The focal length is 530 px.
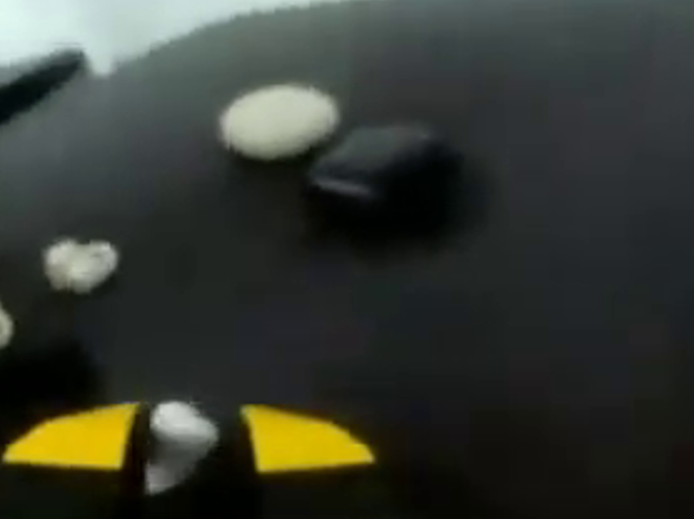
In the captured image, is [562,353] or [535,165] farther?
[535,165]

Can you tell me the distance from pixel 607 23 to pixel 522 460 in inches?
12.04

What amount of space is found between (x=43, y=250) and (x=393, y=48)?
0.275m

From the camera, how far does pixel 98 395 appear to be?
14.7 centimetres

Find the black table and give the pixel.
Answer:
(690,288)

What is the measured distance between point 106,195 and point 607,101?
0.270 m

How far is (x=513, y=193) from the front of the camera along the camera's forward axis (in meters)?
0.184

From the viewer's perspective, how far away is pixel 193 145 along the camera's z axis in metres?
0.307

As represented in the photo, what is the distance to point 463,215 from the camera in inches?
7.15

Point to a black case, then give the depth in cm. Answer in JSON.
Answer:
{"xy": [383, 165], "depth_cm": 18.4}

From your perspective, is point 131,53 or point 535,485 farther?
point 131,53

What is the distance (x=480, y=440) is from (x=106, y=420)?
7.9 centimetres

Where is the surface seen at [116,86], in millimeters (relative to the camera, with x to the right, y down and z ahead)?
(-261, -198, 540)

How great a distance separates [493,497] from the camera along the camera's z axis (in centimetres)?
9.9

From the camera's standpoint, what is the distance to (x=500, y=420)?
0.114 meters

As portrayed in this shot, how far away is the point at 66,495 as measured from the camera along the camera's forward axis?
6.7 centimetres

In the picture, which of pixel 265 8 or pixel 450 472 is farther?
pixel 265 8

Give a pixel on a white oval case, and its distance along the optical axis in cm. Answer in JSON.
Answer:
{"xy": [275, 123], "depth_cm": 24.4}

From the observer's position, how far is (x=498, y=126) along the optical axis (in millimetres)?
228

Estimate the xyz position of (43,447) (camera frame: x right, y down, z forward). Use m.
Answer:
(-0.051, 0.036, 0.080)
